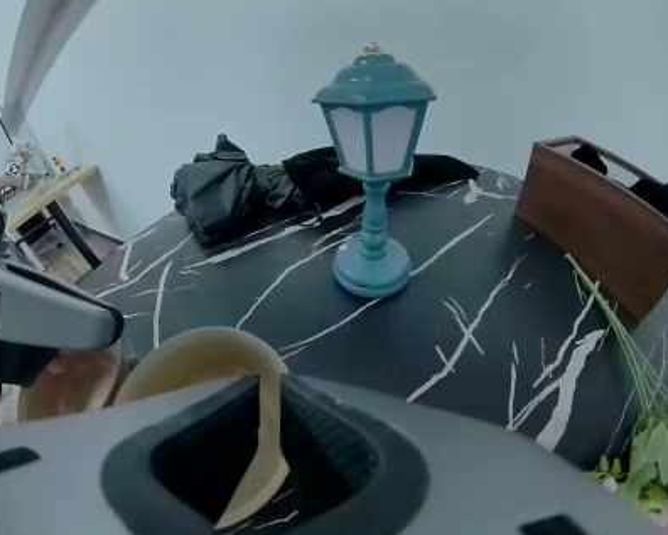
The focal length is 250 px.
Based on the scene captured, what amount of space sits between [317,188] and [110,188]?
1433 mm

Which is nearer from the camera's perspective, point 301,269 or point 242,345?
point 242,345

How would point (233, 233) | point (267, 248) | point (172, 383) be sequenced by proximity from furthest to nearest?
point (233, 233)
point (267, 248)
point (172, 383)

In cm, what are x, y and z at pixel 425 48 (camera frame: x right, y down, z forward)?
(16.8, -34.4, 33.4)

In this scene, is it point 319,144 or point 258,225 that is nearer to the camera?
point 258,225

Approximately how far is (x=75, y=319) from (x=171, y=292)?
173mm

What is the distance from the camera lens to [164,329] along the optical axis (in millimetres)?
214

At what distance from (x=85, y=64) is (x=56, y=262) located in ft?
7.038

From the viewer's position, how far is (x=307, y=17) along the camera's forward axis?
34.1cm

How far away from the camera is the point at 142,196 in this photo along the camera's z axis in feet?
3.105

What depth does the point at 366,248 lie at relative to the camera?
0.235 metres

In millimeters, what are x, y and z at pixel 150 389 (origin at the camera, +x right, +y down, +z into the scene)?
(-112, 81, 127)

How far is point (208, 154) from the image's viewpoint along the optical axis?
36.3 centimetres

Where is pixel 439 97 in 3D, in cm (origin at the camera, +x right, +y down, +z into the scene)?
(19.3, -28.2, 38.5)

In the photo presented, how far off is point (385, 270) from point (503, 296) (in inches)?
4.53

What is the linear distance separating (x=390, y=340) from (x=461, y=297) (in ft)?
0.265

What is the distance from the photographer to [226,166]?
12.42 inches

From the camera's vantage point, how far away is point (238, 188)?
0.311 meters

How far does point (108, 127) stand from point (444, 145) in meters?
1.200

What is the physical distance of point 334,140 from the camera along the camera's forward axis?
16.7 centimetres

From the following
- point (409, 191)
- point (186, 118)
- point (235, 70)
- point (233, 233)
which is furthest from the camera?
point (186, 118)

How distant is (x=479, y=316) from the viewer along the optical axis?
216 millimetres

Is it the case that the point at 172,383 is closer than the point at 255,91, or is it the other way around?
the point at 172,383
